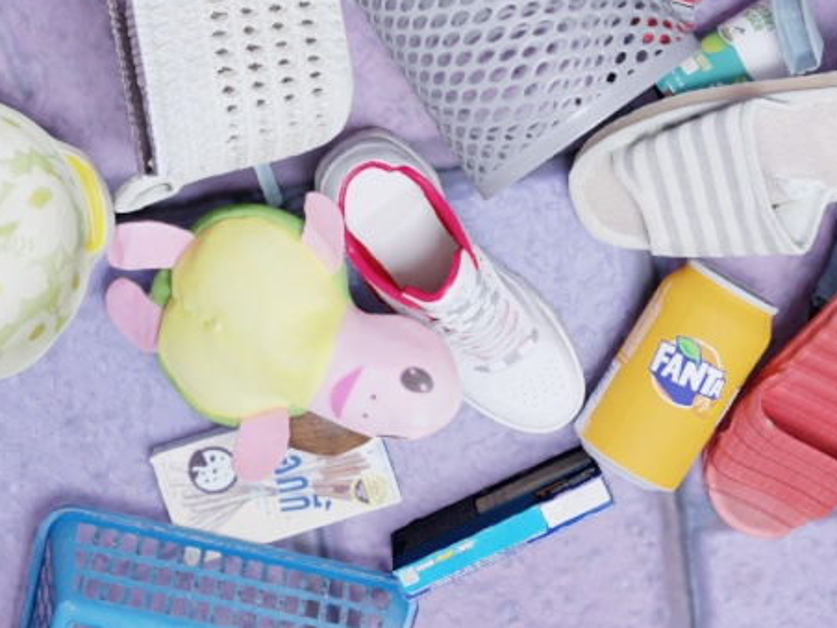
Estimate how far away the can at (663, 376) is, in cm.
110.5
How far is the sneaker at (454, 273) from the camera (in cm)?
107.1
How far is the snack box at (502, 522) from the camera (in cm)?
111.7
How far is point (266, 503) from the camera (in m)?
1.116
